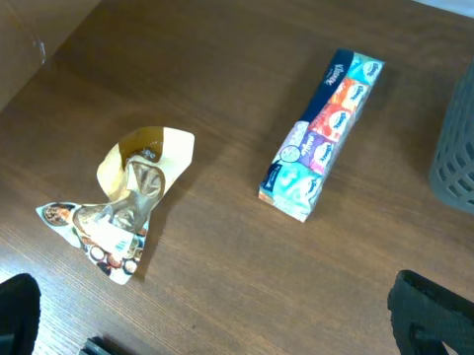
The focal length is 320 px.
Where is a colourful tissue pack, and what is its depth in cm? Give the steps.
Location: (291, 185)
Endpoints: (299, 120), (342, 142)
Size in the image = sqrt((342 - 299)^2 + (142 - 120)^2) = 48 px
True size: about 6.4 cm
Depth = focal length * true size / size in the image = 320 * 6.4 / 48 = 42.7 cm
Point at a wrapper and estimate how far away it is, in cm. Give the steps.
Location: (103, 228)
Endpoints: (79, 248), (179, 130)
Size in the image = sqrt((179 - 79)^2 + (248 - 130)^2) = 155 px
True size: about 20.1 cm
Depth = focal length * true size / size in the image = 320 * 20.1 / 155 = 41.5 cm
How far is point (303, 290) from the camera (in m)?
0.410
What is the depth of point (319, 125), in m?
0.433
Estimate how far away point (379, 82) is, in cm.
52.5
